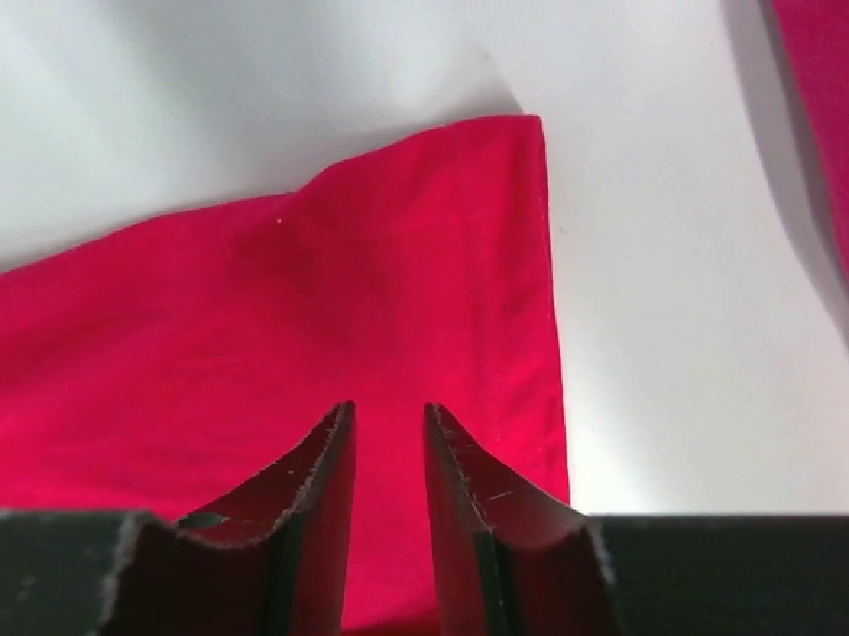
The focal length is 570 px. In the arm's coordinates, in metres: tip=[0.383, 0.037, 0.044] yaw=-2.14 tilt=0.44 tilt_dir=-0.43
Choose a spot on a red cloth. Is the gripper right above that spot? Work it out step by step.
Red cloth: at (141, 367)
Spot straight below the gripper: (394, 368)
Offset right in the image ≈ -0.079 m
Offset up in the image ≈ -0.001 m
Image right, in the arm's axes = (cos(yaw), sin(yaw)) = (cos(-2.14), sin(-2.14)) = (-0.539, -0.842)
Image up, in the arm's axes = (-sin(yaw), cos(yaw)) = (0.842, -0.539)
Move = offset right × image right + offset up × image up = -0.079 × (-0.539, -0.842) + (-0.001) × (0.842, -0.539) = (0.042, 0.067) m
New position = tip + move = (0.383, 0.037) + (0.042, 0.067) = (0.425, 0.104) m
Length of the move = √(0.042² + 0.067²) = 0.079 m
Lined up (within 0.02 m)? 0.079 ≥ 0.02, so no
